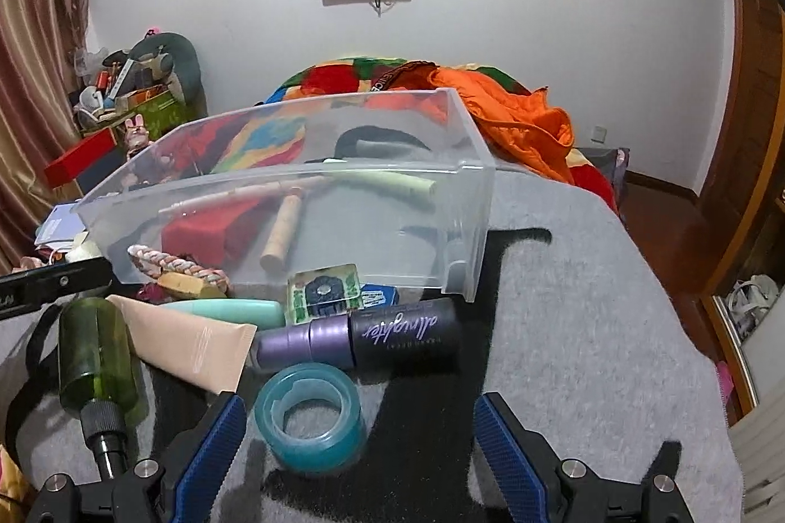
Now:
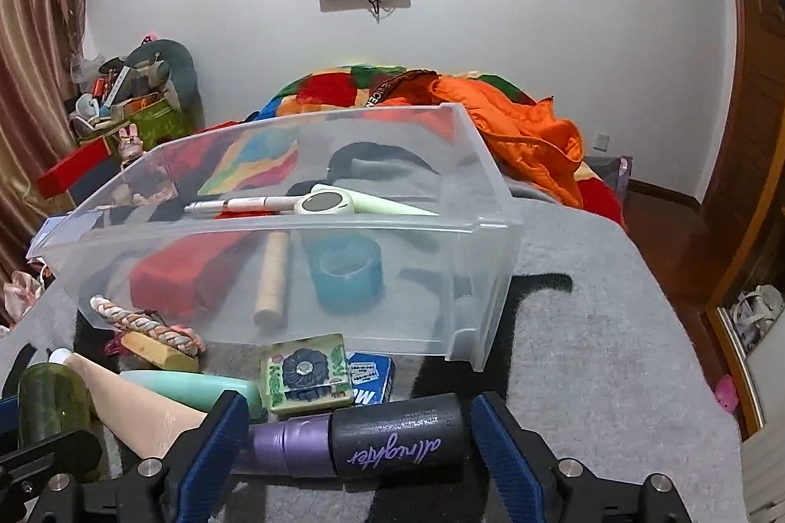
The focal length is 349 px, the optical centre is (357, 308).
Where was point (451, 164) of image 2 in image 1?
[445, 144]
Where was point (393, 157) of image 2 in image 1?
[394, 138]
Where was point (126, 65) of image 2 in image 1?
[129, 58]
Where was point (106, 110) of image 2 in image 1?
[110, 102]
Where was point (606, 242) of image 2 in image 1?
[586, 209]
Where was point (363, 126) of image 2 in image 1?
[366, 112]
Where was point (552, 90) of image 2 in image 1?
[546, 81]
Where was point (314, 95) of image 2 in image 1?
[318, 85]
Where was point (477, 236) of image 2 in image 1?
[461, 176]
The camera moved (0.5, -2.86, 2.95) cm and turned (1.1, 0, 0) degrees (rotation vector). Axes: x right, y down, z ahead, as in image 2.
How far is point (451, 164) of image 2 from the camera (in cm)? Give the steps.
Same point in image 1: (445, 144)
Lens distortion: too large to triangulate
Estimated depth: about 23.1 cm
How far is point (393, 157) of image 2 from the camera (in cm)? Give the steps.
Same point in image 1: (394, 138)
Lens distortion: too large to triangulate
Estimated depth: about 23.7 cm
